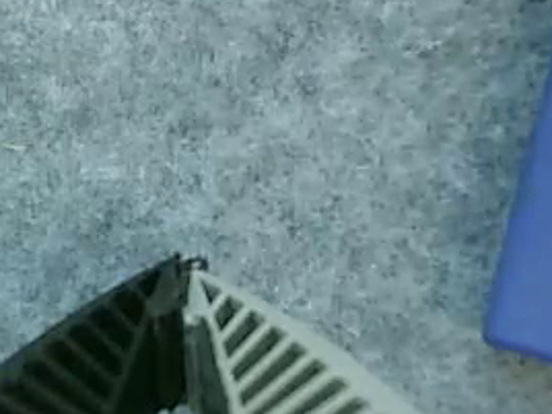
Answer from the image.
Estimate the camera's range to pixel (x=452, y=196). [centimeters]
About 13.2 centimetres
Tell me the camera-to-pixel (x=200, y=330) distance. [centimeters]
About 11.4 centimetres
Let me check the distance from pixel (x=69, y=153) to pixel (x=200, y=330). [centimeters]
About 4.2 centimetres
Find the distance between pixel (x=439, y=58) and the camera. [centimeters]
About 13.2 centimetres
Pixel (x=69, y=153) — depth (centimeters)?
About 14.1 centimetres
